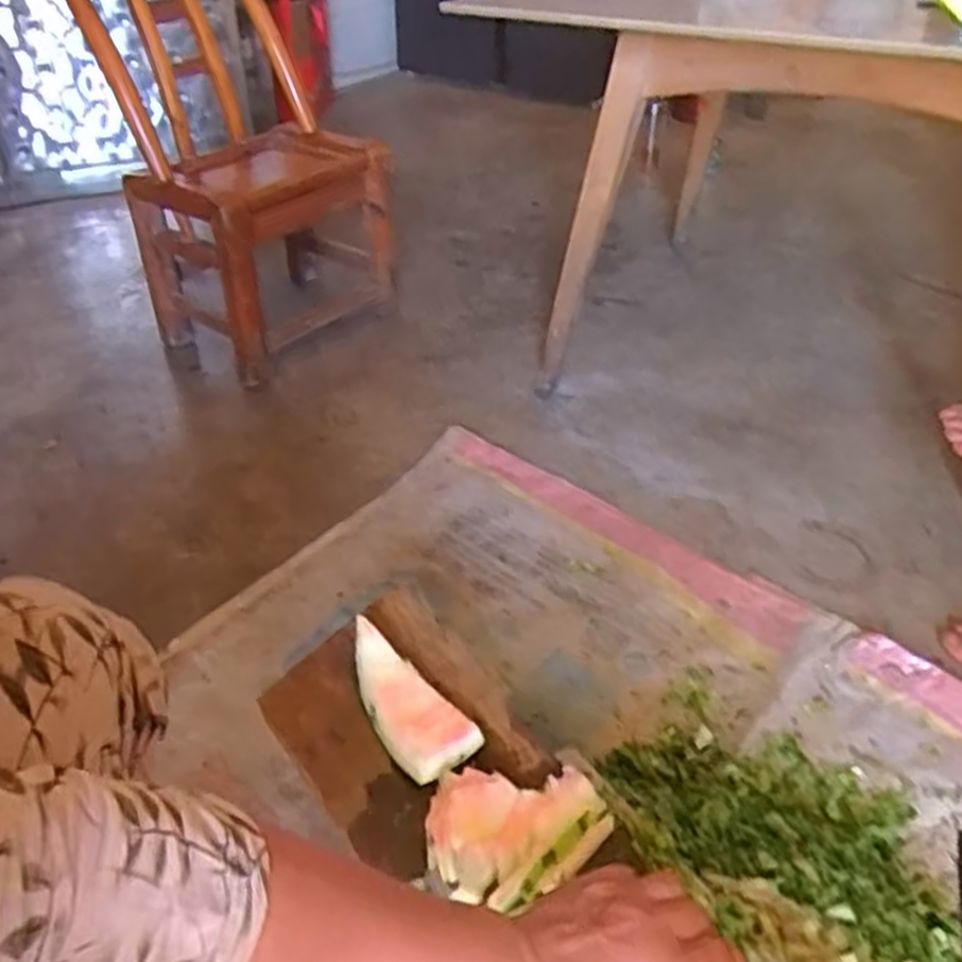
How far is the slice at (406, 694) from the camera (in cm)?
62.5
